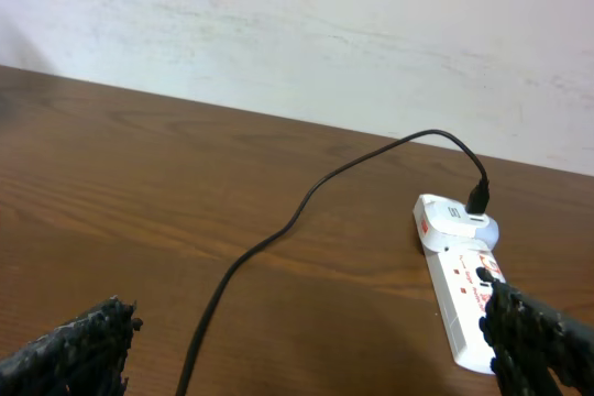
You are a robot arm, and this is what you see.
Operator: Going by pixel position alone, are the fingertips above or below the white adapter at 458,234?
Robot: The fingertips appear below the white adapter at 458,234 in the picture.
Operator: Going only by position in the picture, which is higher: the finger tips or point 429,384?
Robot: In the picture, the finger tips appear higher than point 429,384.
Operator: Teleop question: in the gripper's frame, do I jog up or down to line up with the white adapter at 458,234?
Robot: The gripper should go down.
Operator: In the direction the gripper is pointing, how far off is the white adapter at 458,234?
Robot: 0.211 m more.
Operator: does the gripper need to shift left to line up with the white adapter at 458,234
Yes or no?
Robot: no
